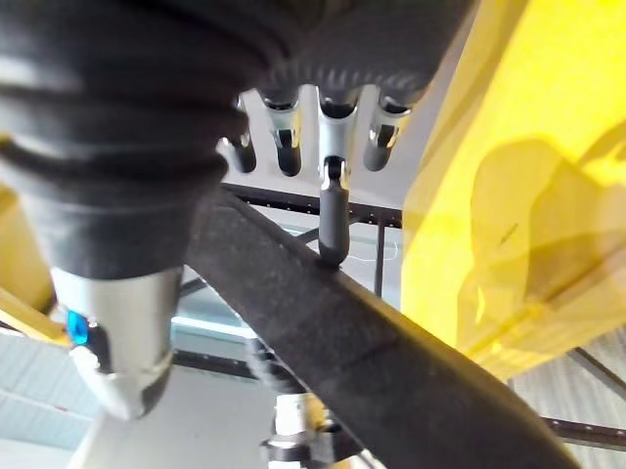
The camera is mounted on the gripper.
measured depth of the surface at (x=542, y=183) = 23.2 centimeters
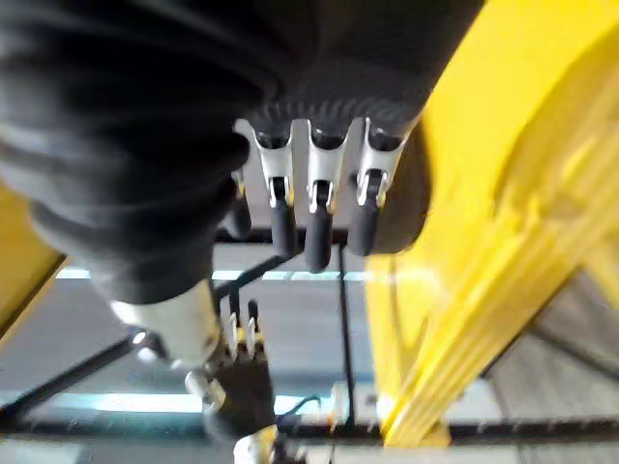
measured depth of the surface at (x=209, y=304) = 20.7 centimeters
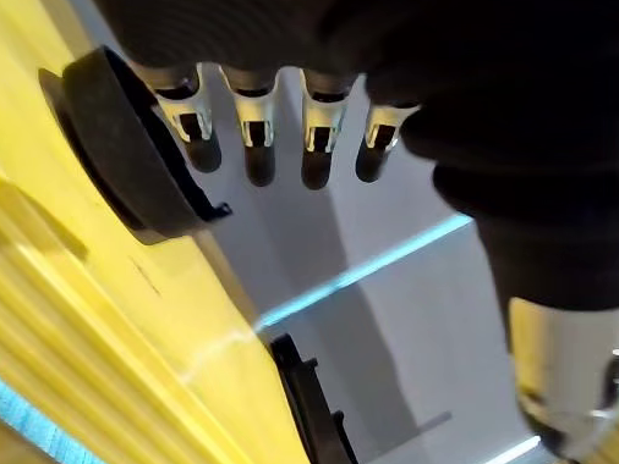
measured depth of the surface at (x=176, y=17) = 7.3 centimeters
